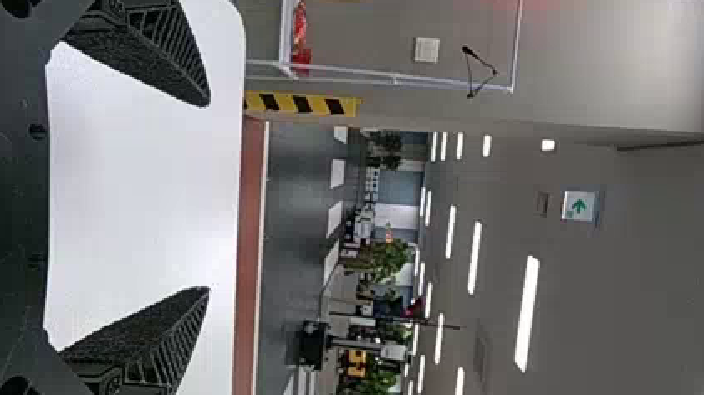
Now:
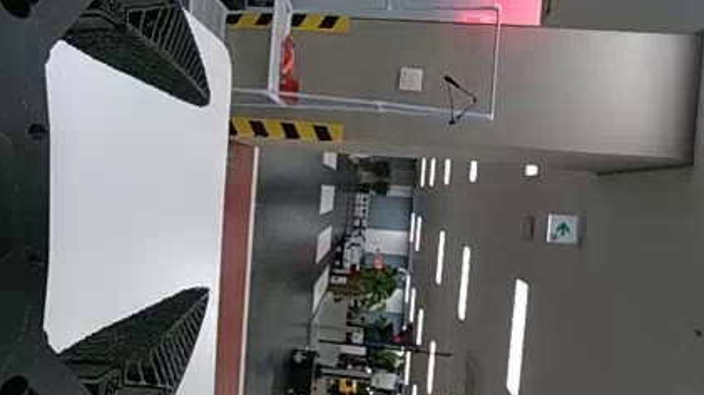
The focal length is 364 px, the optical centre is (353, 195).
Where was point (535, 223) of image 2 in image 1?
[550, 199]
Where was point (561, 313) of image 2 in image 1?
[573, 290]
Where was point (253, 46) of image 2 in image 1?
[263, 15]
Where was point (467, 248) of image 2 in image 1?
[478, 223]
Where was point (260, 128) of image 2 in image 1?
[271, 101]
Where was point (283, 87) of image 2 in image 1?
[295, 59]
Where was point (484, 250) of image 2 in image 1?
[495, 225]
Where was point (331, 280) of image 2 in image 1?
[342, 254]
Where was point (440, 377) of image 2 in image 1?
[448, 349]
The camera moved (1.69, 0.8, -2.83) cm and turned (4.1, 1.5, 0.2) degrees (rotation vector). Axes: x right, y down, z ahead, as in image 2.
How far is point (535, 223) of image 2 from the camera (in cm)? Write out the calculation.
In image 1: (550, 199)
Lens distortion: small
Corrected for the turn = (550, 199) rotated by (-4.1, -1.5, -0.2) degrees = (539, 224)
Disparity in x = 539 - 535 = 4 px, too small to triangulate
Depth ≈ 372.0 cm
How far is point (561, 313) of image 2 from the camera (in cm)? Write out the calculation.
In image 1: (573, 290)
Lens distortion: small
Corrected for the turn = (573, 290) rotated by (-4.1, -1.5, -0.2) degrees = (565, 316)
Disparity in x = 565 - 561 = 4 px, too small to triangulate
Depth ≈ 311.2 cm
